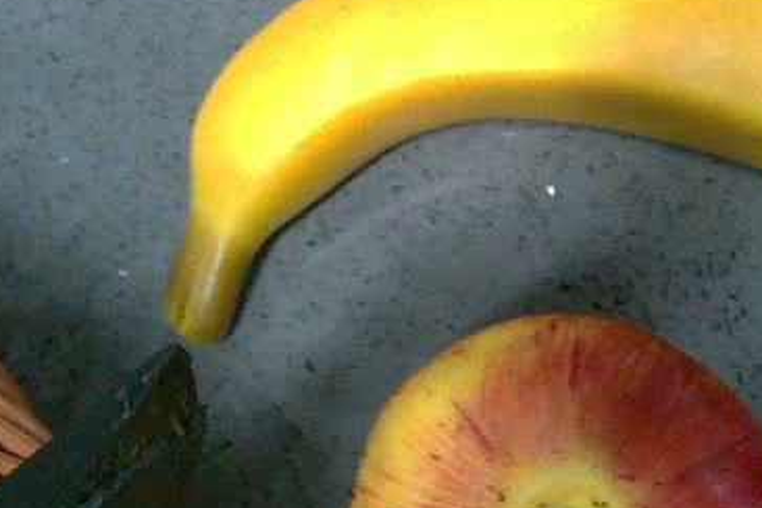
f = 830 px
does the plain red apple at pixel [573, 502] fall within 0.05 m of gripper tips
Yes
